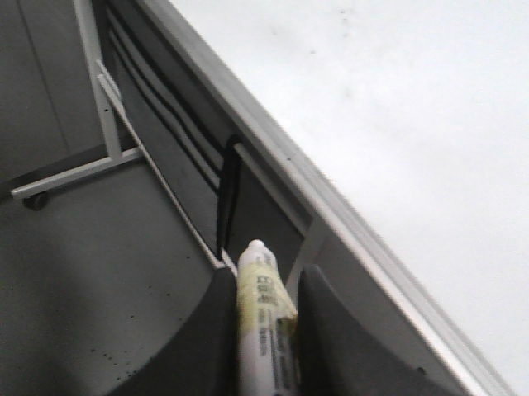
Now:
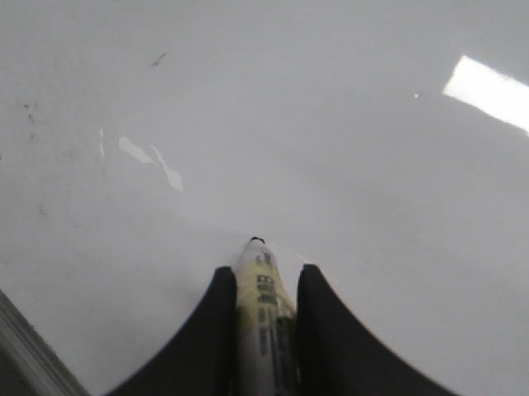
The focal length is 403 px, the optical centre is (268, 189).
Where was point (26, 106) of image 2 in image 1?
[342, 12]
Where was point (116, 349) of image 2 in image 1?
[408, 202]
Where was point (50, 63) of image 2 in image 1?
out of view
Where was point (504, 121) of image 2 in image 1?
out of view
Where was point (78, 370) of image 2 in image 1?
[371, 214]
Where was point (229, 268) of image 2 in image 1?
on the gripper
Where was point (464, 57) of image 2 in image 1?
out of view
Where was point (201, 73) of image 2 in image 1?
out of view
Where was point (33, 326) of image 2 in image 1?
[332, 179]
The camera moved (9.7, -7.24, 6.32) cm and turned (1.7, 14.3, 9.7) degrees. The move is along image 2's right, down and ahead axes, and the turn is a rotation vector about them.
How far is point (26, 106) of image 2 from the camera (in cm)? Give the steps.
Match in image 1: (342, 12)
Lens distortion: small
Without the rotation = (342, 12) rotated by (-1.7, -14.3, -9.7) degrees = (211, 26)
Shift in x = 211 - 26 = 185 px
Pixels from centre = 211 - 268 = -57 px
Depth = (focal length * move right - pixels from centre * move ahead) / shift = (403 * 9.7 - (-57) * 6.32) / 185 = (3909.1 - (-360.24)) / 185 = 4269.34 / 185 = 23.1 cm
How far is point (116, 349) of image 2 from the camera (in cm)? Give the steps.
Match in image 1: (408, 202)
Lens distortion: small
Without the rotation = (408, 202) rotated by (-1.7, -14.3, -9.7) degrees = (304, 199)
Shift in x = 304 - 116 = 188 px
Pixels from centre = 304 - 268 = 36 px
Depth = (focal length * move right - pixels from centre * move ahead) / shift = (403 * 9.7 - 36 * 6.32) / 188 = (3909.1 - 227.52) / 188 = 3681.58 / 188 = 19.6 cm
